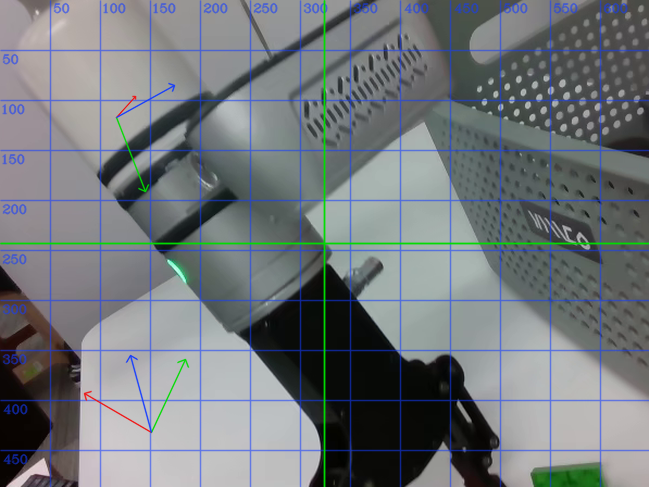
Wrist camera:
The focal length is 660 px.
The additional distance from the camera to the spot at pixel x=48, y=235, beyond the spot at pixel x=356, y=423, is 494 mm.
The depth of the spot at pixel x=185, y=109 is 254 mm.
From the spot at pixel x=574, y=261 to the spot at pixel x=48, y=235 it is 613 mm.
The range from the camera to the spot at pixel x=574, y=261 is 325 mm.
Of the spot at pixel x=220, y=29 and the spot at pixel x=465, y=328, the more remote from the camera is the spot at pixel x=220, y=29.
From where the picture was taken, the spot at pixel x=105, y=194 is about 753 mm away.
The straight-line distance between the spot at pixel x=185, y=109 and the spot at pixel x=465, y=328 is 268 mm.
